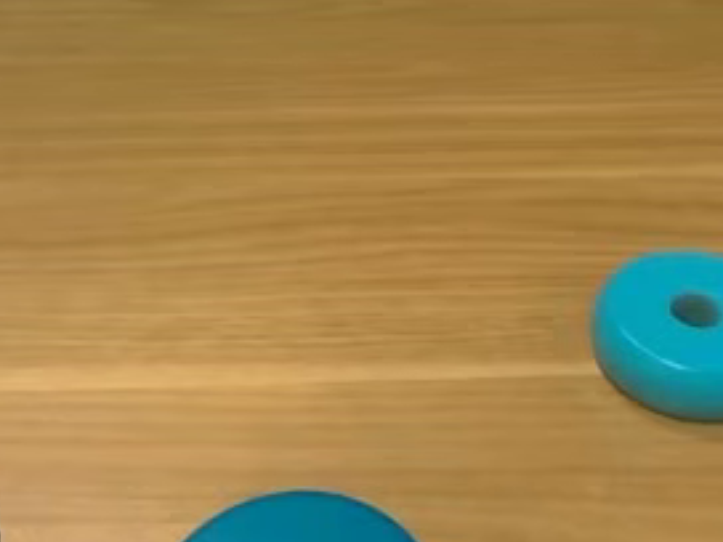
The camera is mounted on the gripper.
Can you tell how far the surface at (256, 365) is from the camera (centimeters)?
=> Estimated at 32.2 centimeters.
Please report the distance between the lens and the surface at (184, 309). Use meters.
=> Approximately 0.342 meters.
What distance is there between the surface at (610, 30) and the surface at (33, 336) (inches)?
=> The distance is about 12.2 inches.
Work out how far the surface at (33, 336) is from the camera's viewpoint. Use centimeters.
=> It's about 33.3 centimeters away.
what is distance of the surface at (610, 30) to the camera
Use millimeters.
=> The surface at (610, 30) sits about 500 millimeters away.
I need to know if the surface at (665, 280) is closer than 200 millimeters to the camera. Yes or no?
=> no
